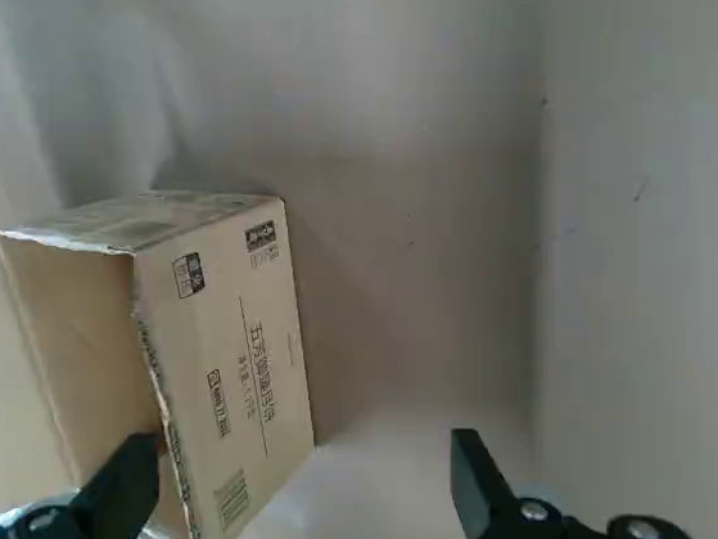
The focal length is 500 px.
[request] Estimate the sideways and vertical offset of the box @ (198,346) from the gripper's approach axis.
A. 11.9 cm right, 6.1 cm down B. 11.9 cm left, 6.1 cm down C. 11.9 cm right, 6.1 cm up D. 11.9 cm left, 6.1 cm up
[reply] B
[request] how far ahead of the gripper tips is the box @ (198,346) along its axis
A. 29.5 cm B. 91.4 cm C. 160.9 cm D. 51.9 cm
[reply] A
